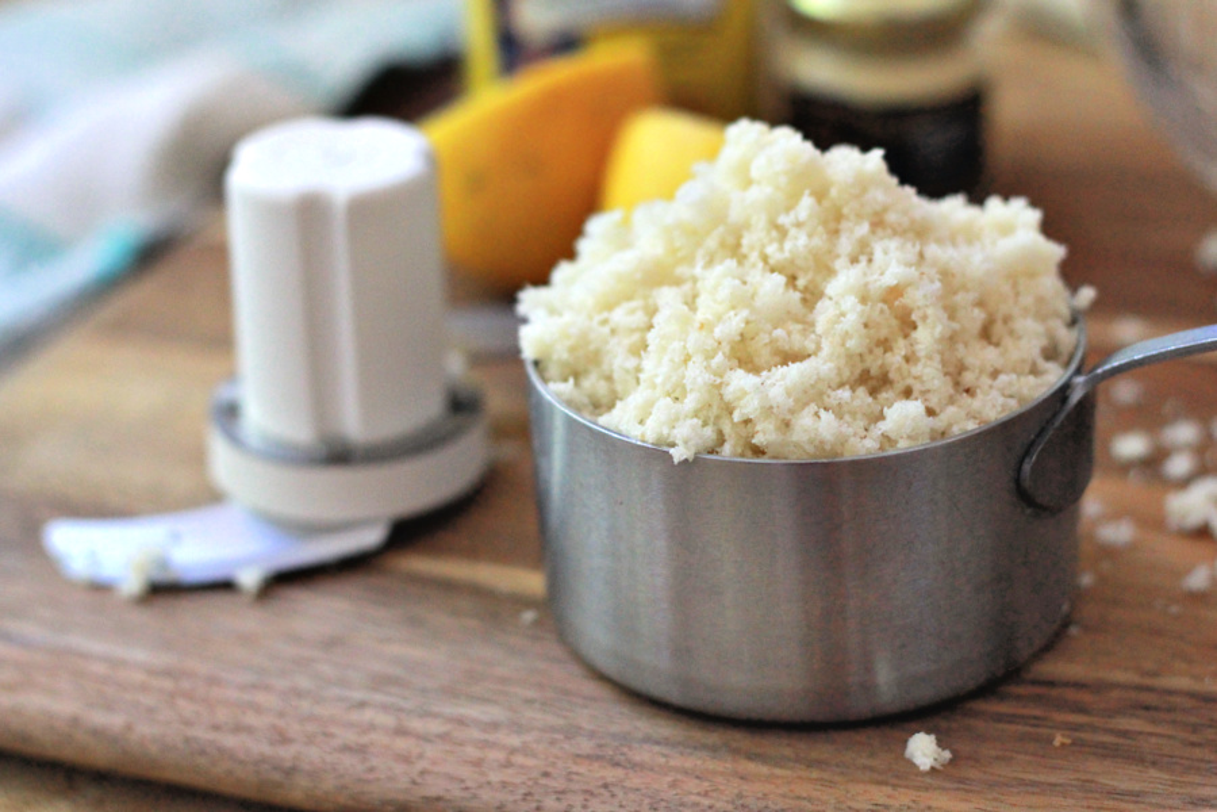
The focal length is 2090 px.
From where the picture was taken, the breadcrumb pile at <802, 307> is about 30.8 centimeters away.
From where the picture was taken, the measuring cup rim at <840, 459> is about 29.4 centimeters away.
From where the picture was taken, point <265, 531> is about 38.0 centimeters away.
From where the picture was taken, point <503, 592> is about 36.3 centimeters away.
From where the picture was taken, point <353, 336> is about 37.2 centimeters away.
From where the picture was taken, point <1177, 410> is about 40.0 centimeters away.
